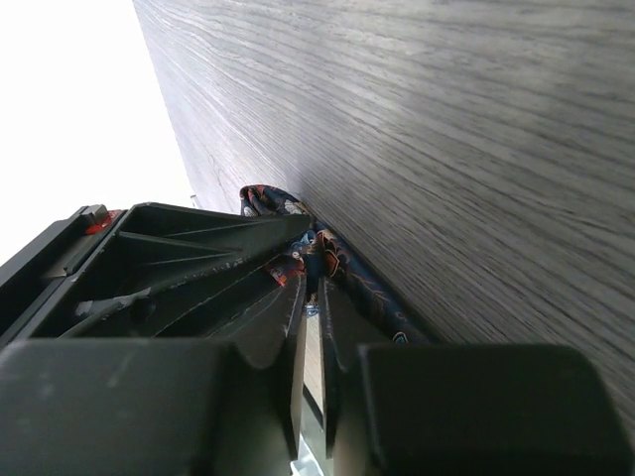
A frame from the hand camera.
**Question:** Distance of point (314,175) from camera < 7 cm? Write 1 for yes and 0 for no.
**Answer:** 0

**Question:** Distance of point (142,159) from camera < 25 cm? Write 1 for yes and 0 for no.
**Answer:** 0

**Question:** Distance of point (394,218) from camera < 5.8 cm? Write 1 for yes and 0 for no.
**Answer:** 0

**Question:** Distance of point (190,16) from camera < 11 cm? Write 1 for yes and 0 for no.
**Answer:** 0

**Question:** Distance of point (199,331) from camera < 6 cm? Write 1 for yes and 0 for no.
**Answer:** 0

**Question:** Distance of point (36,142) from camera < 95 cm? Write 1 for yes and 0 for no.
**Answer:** 1

